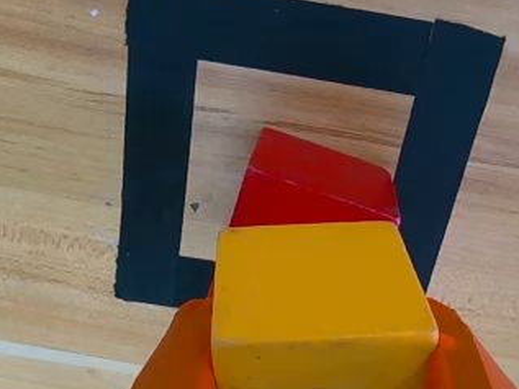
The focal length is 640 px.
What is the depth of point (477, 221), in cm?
19.7
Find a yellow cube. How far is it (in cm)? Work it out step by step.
Pixel: (324, 324)
Edge pixels: (212, 355), (435, 345)
Apparent size = sqrt((435 - 212)^2 + (355 - 345)^2) = 223 px
Real size ≈ 4.1 cm
Distance from the camera = focal length * real size / apparent size = 640 * 4.1 / 223 = 11.8 cm
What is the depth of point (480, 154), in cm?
18.7
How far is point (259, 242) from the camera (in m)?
0.14
